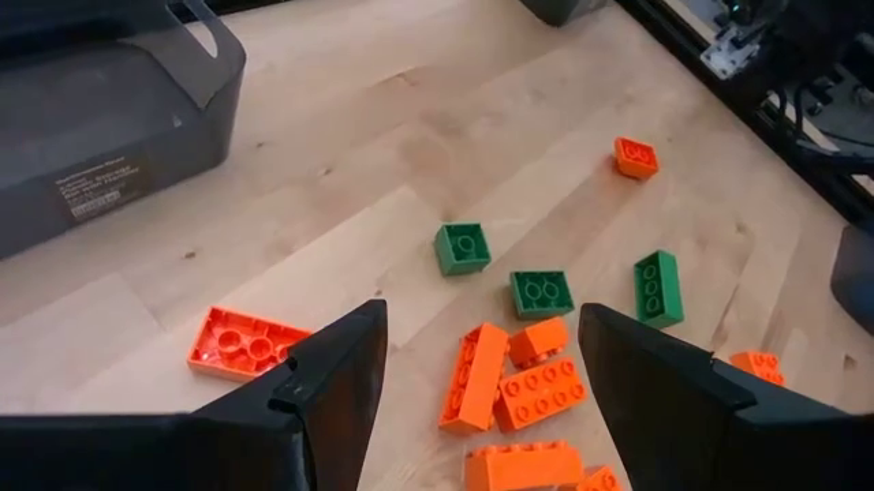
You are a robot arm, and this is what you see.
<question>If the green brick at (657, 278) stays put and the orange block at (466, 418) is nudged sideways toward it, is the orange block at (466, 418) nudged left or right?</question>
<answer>Right.</answer>
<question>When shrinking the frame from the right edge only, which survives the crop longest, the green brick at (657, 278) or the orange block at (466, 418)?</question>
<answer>The orange block.</answer>
